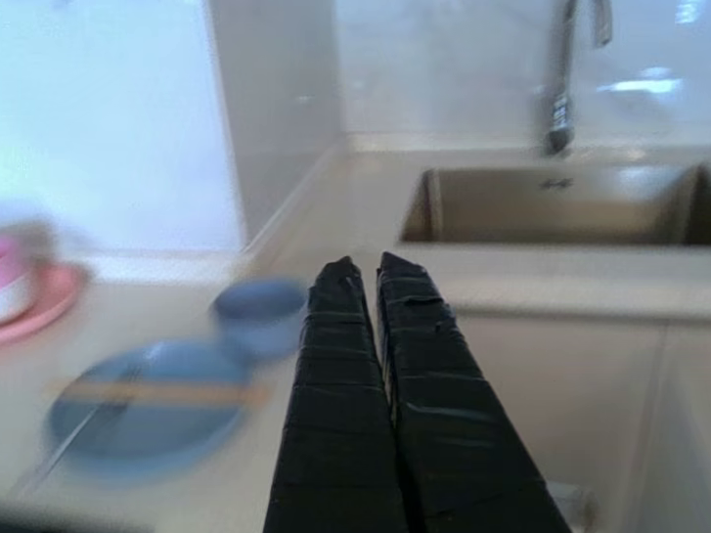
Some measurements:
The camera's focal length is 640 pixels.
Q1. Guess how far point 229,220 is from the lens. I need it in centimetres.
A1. Maybe 83.5 cm.

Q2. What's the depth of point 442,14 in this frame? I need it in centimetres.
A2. Its depth is about 130.5 cm.

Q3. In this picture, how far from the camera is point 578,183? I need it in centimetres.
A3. I'd estimate 128.0 cm.

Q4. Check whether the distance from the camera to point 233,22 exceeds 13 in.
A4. Yes.

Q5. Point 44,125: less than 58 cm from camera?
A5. No.

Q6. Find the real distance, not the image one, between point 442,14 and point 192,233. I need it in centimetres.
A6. It's about 75.1 cm.

